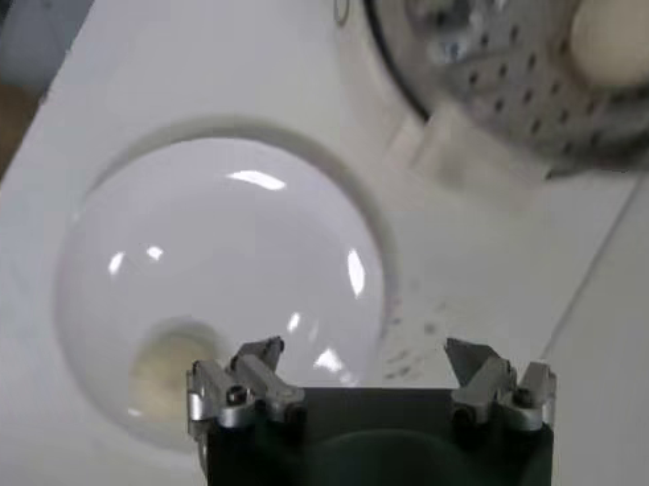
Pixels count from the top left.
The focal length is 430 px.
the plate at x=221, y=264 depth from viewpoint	44.4 centimeters
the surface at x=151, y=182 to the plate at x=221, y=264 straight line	10.2 centimeters
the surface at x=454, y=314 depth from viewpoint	49.4 centimeters
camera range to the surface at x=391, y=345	48.8 centimeters
